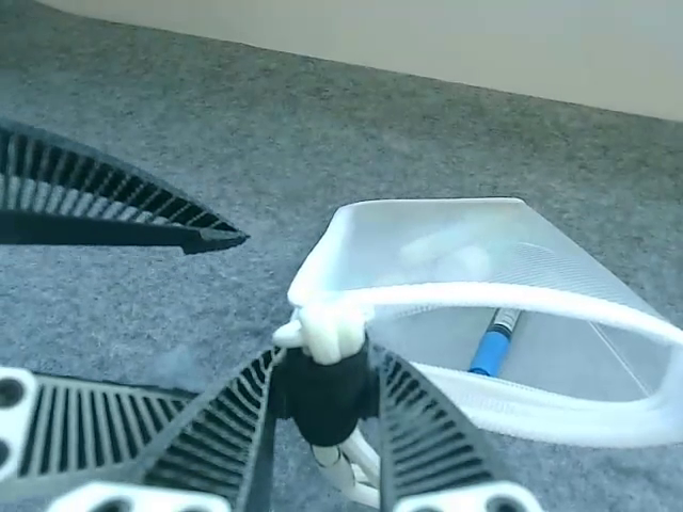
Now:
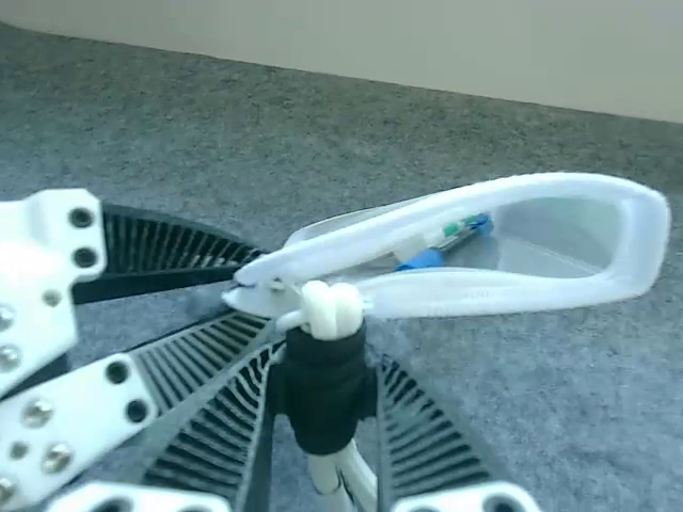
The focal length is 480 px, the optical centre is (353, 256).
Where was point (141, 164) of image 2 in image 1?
[179, 150]
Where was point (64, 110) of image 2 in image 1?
[105, 93]
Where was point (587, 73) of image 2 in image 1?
[636, 75]
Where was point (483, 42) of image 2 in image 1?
[529, 39]
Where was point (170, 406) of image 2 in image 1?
hidden
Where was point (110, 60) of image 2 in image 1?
[151, 45]
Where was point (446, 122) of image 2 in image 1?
[486, 119]
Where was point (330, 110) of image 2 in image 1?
[368, 103]
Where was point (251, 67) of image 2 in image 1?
[290, 58]
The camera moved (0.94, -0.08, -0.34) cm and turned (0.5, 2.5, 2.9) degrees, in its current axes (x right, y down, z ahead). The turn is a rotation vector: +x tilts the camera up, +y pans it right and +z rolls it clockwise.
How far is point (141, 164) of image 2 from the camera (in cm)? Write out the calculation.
In image 1: (179, 150)
Lens distortion: small
With the camera's turn undone = (179, 150) rotated by (-0.5, -2.5, -2.9) degrees = (150, 162)
Disparity in x = 150 − 141 = 9 px, too small to triangulate
Depth by eye ≈ 40.7 cm
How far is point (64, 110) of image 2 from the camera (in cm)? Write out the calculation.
In image 1: (105, 93)
Lens distortion: small
With the camera's turn undone = (105, 93) rotated by (-0.5, -2.5, -2.9) degrees = (71, 107)
Disparity in x = 71 − 64 = 7 px, too small to triangulate
Depth by eye ≈ 46.8 cm
